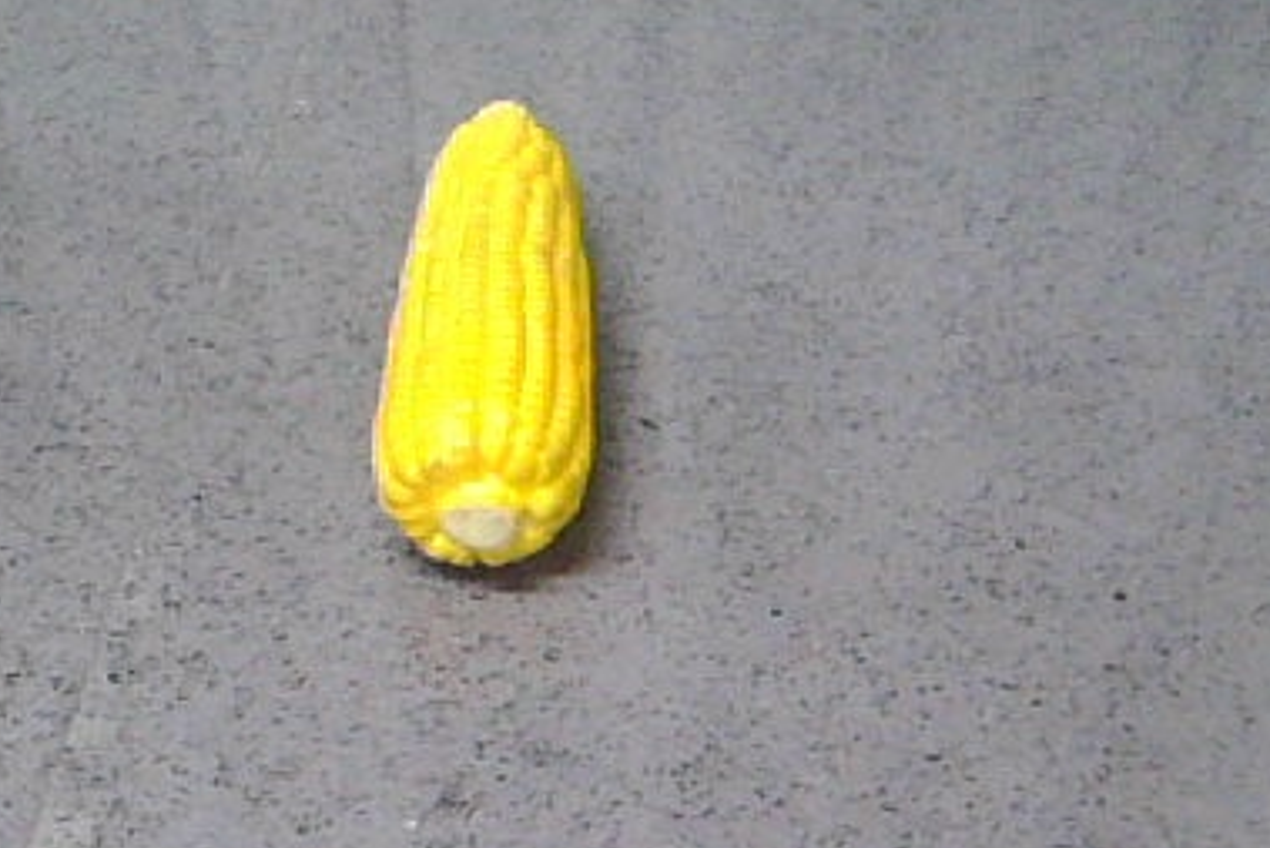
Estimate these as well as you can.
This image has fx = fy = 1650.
The corn is roughly 2.0 in across.
The distance between the lens and the corn is 15.3 in.
